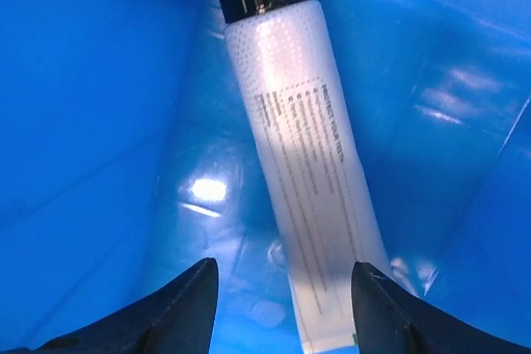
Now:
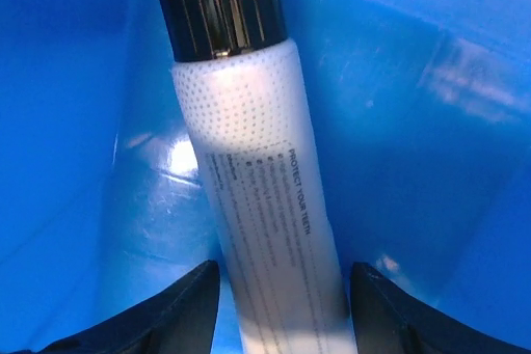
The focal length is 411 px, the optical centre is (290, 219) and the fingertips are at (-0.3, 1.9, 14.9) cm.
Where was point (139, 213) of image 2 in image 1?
[190, 165]
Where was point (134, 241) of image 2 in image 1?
[184, 191]
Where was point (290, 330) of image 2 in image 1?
[334, 270]
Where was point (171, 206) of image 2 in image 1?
[217, 158]
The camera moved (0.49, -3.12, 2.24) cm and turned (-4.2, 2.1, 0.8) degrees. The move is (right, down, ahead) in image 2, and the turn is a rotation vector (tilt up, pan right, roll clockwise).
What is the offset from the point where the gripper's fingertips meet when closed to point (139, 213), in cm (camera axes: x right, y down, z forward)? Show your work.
Same point in image 1: (190, 165)
Lens distortion: small
With the camera's turn undone = (190, 165) rotated by (4.2, -2.1, -0.8) degrees = (172, 135)
Disparity in y = 135 - 213 = -78 px
Pixels from centre = 135 - 219 = -84 px
Depth = (focal length · move down - pixels from centre · move ahead) / disparity = (411 · (-3.12) - (-84) · 2.24) / (-78) = (-1282.32 - (-188.16)) / (-78) = -1094.16 / (-78) = 14.0 cm
Right of the camera = (x - centre x) · depth / focal length = (139 - 290) · 14.0 / 411 = -5.1 cm
Down from the camera = (y - centre y) · depth / focal length = (213 - 219) · 14.0 / 411 = -0.2 cm
Offset = (right, down, depth) - fingertips = (-5.1, -0.2, 14.0) - (-0.3, 1.9, 14.9) = (-4.8, -2.1, -0.9) cm
Is that point where the fingertips would close? no
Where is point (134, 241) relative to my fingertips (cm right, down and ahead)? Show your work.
Same point in image 1: (184, 191)
Lens distortion: small
With the camera's turn undone = (184, 191) rotated by (4.2, -2.1, -0.8) degrees = (166, 162)
Disparity in y = 162 - 241 = -79 px
Pixels from centre = 162 - 219 = -57 px
Depth = (focal length · move down - pixels from centre · move ahead) / disparity = (411 · (-3.12) - (-57) · 2.24) / (-79) = (-1282.32 - (-127.68)) / (-79) = -1154.64 / (-79) = 14.6 cm
Right of the camera = (x - centre x) · depth / focal length = (134 - 290) · 14.6 / 411 = -5.5 cm
Down from the camera = (y - centre y) · depth / focal length = (241 - 219) · 14.6 / 411 = 0.8 cm
Offset = (right, down, depth) - fingertips = (-5.5, 0.8, 14.6) - (-0.3, 1.9, 14.9) = (-5.2, -1.1, -0.3) cm
Is that point where the fingertips would close? no
